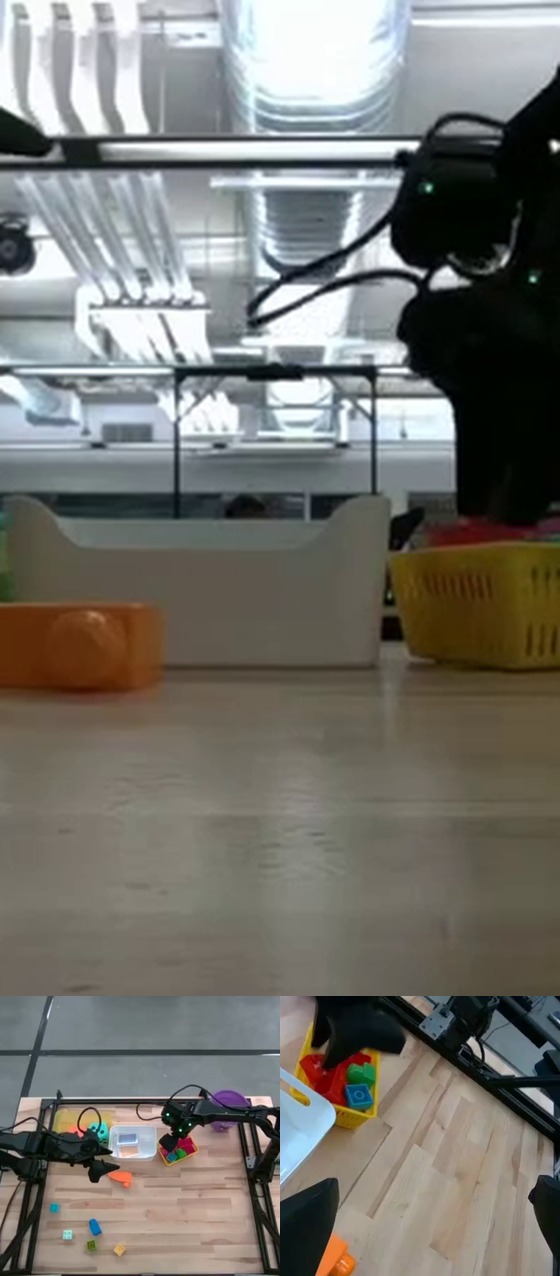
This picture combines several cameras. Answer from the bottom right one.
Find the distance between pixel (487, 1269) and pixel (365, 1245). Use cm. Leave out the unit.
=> 19.2
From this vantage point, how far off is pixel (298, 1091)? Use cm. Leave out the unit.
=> 33.1
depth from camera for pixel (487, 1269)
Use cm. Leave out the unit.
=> 39.9
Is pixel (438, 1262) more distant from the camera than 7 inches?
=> yes
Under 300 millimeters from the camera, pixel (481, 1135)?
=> no
